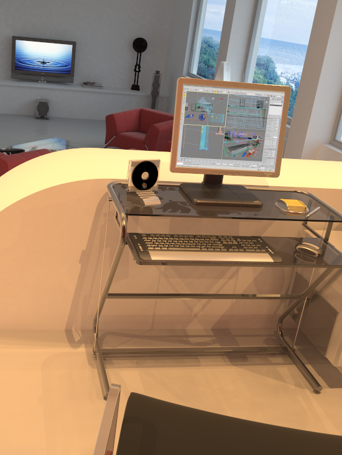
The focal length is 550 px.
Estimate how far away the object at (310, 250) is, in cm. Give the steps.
Opposite edges: (296, 245), (322, 253)
Actual size ≈ 10.4 cm
Size in pixels = √((322 - 296)² + (253 - 245)²) = 27 px
Distance = focal length · actual size / size in pixels = 550 · 10.4 / 27 = 211.9 cm
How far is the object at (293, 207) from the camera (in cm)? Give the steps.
Opposite edges: (275, 205), (307, 207)
Actual size ≈ 12.5 cm
Size in pixels = √((307 - 275)² + (207 - 205)²) = 32 px
Distance = focal length · actual size / size in pixels = 550 · 12.5 / 32 = 214.8 cm
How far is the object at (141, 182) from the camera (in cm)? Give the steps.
Opposite edges: (145, 159), (145, 205)
Actual size ≈ 17.7 cm
Size in pixels = 205 - 159 = 46 px
Distance = focal length · actual size / size in pixels = 550 · 17.7 / 46 = 211.6 cm
